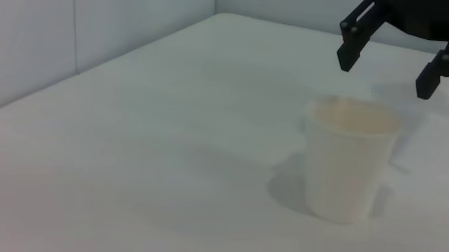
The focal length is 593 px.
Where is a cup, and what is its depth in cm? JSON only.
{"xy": [348, 160], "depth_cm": 43.6}
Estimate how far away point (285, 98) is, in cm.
68.4
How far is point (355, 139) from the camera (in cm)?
42.6
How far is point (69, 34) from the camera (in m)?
0.694
